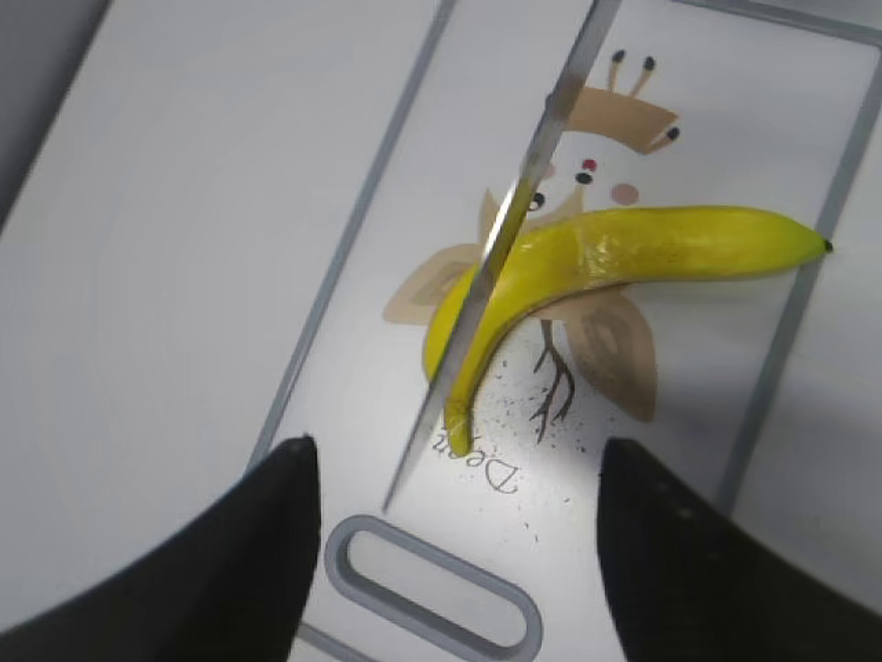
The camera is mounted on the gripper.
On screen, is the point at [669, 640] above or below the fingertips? below
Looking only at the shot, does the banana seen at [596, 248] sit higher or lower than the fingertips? higher
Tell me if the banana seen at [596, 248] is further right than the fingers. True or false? true
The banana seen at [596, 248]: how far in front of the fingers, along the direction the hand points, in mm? approximately 188 millimeters
